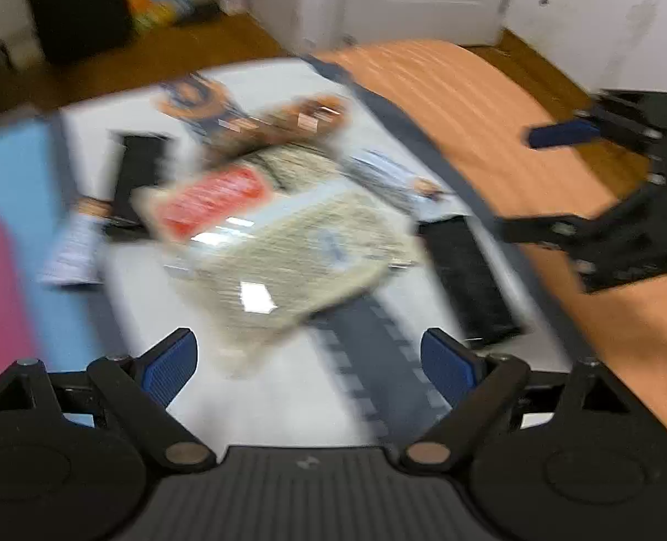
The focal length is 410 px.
How far away from the viewer does the spot at (367, 204) sit? Reply in plain English. -> 322 mm or so.
Does the spot at (63, 334) fall at a range of less than 100 mm from the camera? Write 1 for yes and 0 for no. -> 0
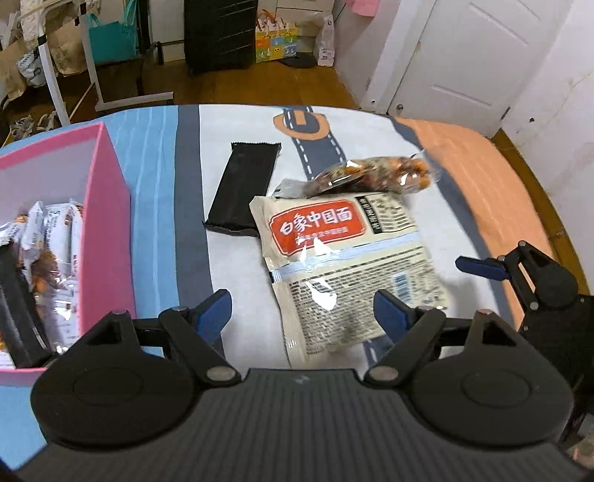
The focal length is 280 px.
How far away from the viewer does the spot at (281, 78) sit? Reply in plain English. -> 1297 mm or so.
Does the spot at (475, 212) fall at a range of less than 800 mm from the camera? Write 1 for yes and 0 for no. -> 1
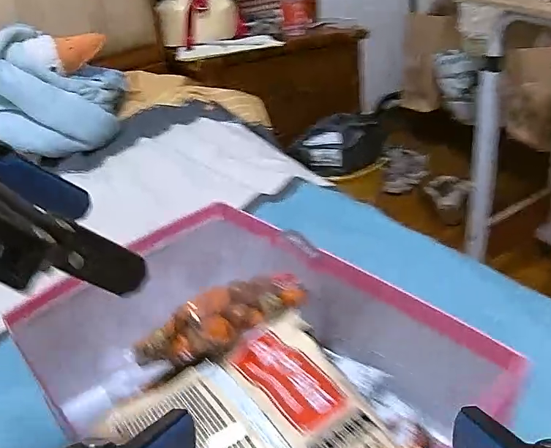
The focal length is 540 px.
How far away from the viewer does the spot at (528, 124) sit? Reply in plain English. -> 1373 mm or so.
Does the spot at (10, 230) fall at a range of less than 100 mm from the camera? Write 1 for yes and 0 for no. -> 0
